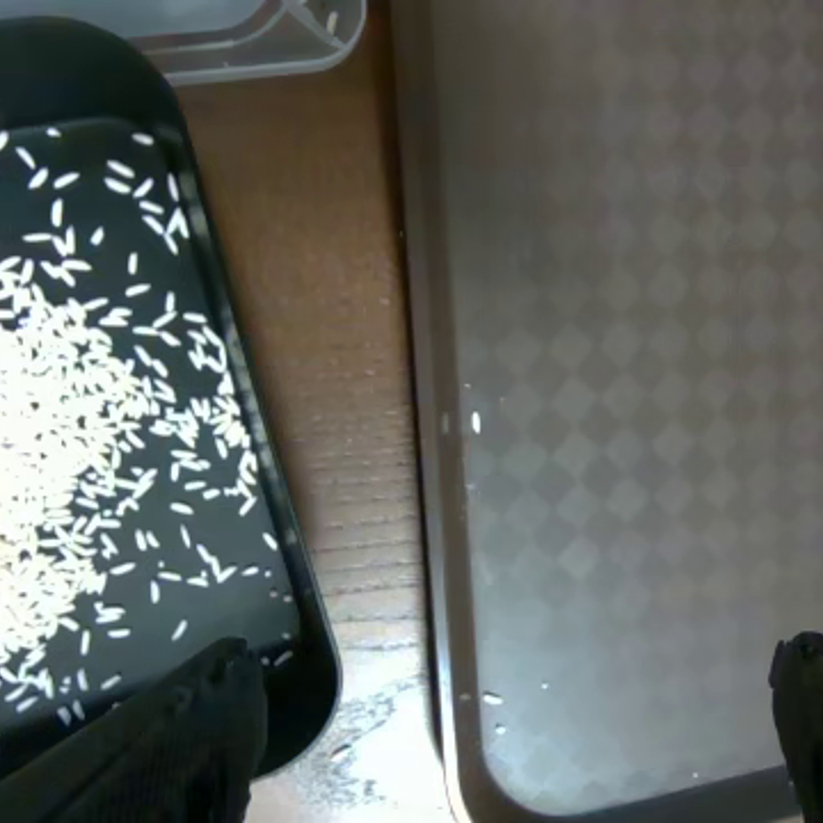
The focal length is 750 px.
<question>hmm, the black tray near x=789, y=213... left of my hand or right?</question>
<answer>right</answer>
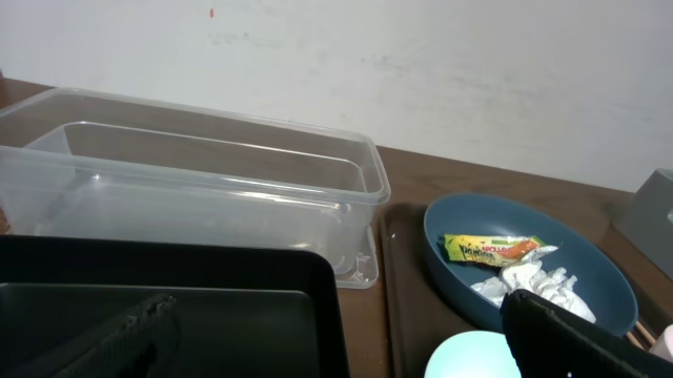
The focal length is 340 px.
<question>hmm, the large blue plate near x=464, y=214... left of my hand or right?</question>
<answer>right</answer>
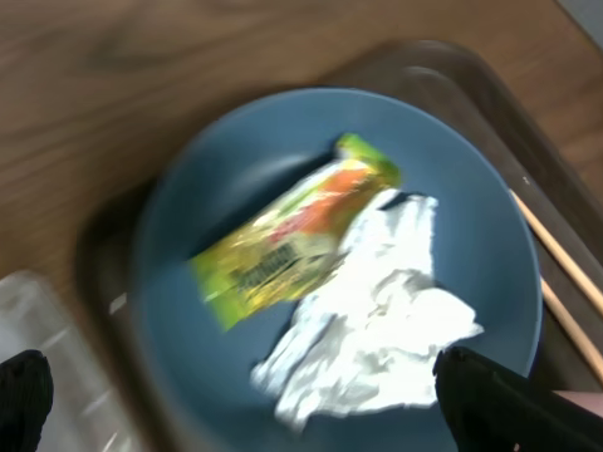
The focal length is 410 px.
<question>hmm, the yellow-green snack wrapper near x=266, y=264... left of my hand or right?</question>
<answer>right</answer>
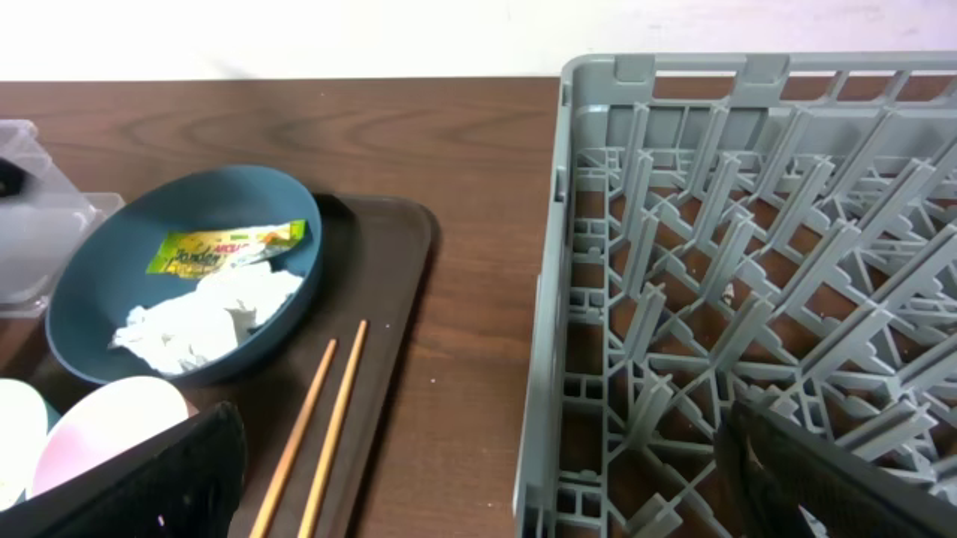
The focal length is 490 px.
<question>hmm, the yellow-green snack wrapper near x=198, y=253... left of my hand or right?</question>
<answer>left</answer>
